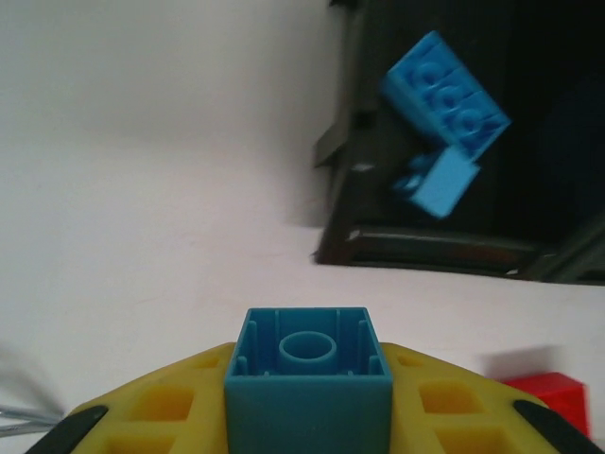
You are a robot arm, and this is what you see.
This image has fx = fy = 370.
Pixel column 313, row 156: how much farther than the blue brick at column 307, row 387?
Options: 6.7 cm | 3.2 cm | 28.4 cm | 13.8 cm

13.8 cm

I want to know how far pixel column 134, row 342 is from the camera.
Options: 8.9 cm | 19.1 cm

19.1 cm

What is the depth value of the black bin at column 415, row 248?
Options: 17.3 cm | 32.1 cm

17.3 cm

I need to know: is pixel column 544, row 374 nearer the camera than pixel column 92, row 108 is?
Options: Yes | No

No

